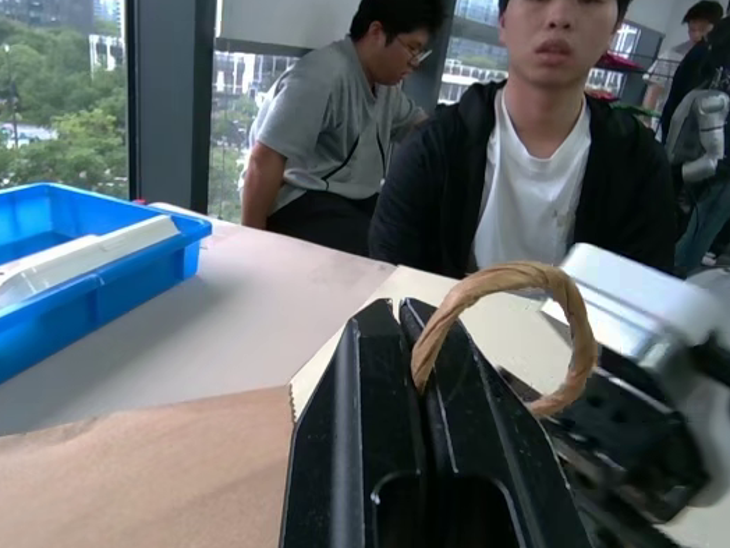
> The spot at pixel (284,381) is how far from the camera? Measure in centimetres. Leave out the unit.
43.4
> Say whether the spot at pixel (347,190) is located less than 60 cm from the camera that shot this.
No
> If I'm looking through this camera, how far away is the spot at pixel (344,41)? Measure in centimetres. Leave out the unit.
110.3
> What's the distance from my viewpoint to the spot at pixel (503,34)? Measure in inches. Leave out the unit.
33.3
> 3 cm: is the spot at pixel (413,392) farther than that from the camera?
Yes
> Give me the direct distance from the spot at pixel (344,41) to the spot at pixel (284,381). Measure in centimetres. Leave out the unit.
86.5
